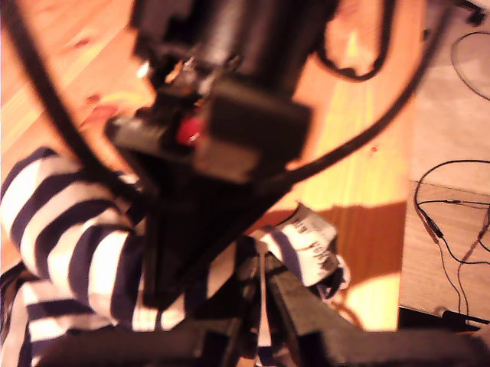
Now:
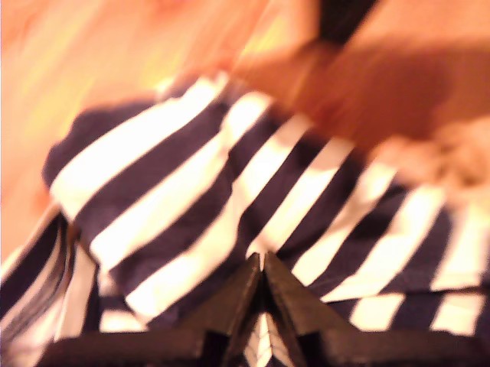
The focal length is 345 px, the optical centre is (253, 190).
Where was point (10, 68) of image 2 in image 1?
out of view
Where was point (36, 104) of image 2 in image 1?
out of view
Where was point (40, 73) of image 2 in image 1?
out of view
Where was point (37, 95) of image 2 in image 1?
out of view
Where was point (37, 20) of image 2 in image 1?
out of view
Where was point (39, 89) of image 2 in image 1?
out of view
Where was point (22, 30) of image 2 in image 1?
out of view
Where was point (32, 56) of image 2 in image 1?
out of view
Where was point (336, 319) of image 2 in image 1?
on the gripper
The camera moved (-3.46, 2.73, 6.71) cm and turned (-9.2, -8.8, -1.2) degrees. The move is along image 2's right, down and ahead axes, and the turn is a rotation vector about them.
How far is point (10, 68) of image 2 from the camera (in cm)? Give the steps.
Match in image 1: out of view, so can't triangulate
Depth by eye: about 28.6 cm
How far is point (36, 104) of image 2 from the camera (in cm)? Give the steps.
Match in image 1: out of view, so can't triangulate
Depth by eye: about 26.4 cm
